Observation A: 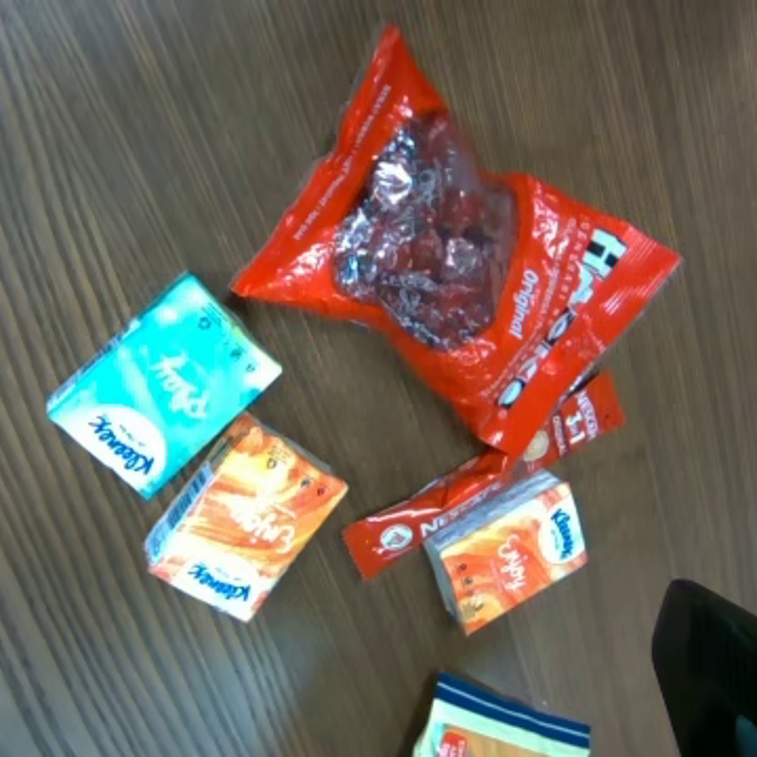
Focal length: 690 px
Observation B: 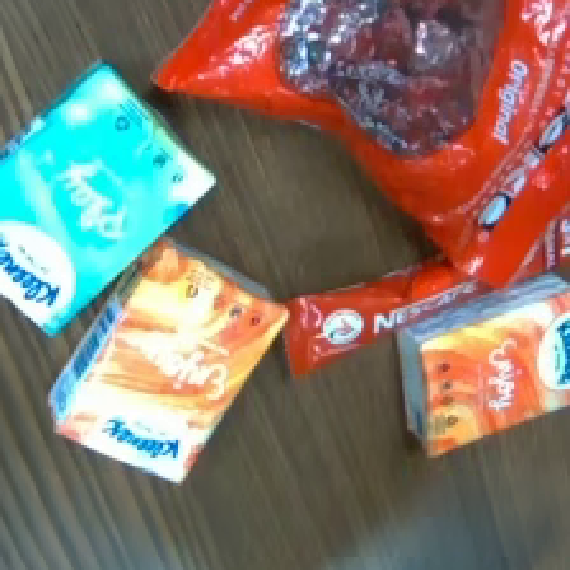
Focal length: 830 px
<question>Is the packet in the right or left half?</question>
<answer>left</answer>
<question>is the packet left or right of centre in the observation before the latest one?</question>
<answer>left</answer>
